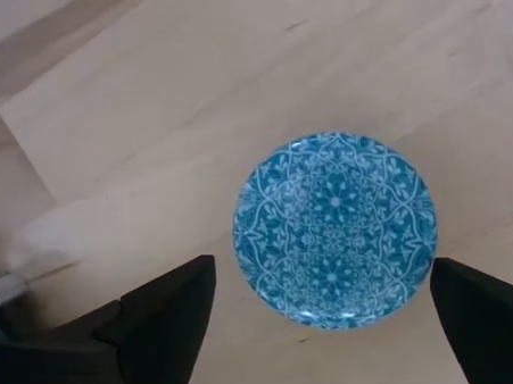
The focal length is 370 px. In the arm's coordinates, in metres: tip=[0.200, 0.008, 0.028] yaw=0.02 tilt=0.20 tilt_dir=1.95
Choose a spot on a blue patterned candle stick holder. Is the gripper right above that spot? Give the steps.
Blue patterned candle stick holder: pixel (336, 228)
Where the gripper would land: (321, 267)
Gap right in the image: about 0.004 m
Gap up in the image: about 0.012 m
Image right, in the arm's axes = (cos(yaw), sin(yaw)) = (cos(0.02), sin(0.02)) = (1.000, 0.020)
Image up, in the arm's axes = (-sin(yaw), cos(yaw)) = (-0.020, 1.000)
Move = gap right * image right + gap up * image up = 0.004 * (1.000, 0.020) + 0.012 * (-0.020, 1.000) = (0.004, 0.012) m
Goal = tip + move = (0.200, 0.008) + (0.004, 0.012) = (0.204, 0.020) m
Length of the move = sqrt(0.004^2 + 0.012^2) = 0.013 m
Lined up (within 0.02 m)? 0.013 < 0.02, so yes
